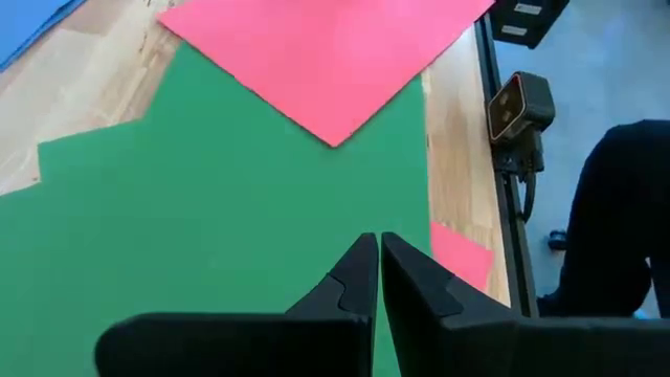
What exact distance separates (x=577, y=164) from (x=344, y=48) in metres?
1.268

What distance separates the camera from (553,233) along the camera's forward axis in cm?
107.2

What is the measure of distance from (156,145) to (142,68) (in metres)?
0.088

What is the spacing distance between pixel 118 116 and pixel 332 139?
172 millimetres

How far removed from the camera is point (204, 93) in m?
0.290

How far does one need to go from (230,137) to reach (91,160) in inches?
3.93

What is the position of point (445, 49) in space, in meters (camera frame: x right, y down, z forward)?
(0.115, -0.152, 0.362)

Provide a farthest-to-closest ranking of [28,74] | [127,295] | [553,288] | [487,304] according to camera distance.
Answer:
[553,288] → [28,74] → [127,295] → [487,304]

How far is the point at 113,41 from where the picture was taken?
0.308 metres

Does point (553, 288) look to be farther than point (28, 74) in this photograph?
Yes

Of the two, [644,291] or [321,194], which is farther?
[644,291]

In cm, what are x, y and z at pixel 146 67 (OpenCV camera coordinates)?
(-17.0, -11.0, 29.7)

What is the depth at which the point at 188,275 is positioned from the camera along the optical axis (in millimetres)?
214

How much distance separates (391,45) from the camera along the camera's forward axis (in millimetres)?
353

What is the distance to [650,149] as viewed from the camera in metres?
0.480

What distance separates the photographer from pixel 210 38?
12.79 inches

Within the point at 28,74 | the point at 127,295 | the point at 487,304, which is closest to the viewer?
the point at 487,304

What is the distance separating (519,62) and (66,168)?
170.9 centimetres

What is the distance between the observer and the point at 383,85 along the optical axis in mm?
322

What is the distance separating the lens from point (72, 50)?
0.971 feet

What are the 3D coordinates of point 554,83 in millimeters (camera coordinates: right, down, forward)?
(944, -473, 1463)

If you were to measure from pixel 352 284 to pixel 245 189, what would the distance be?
19.5cm
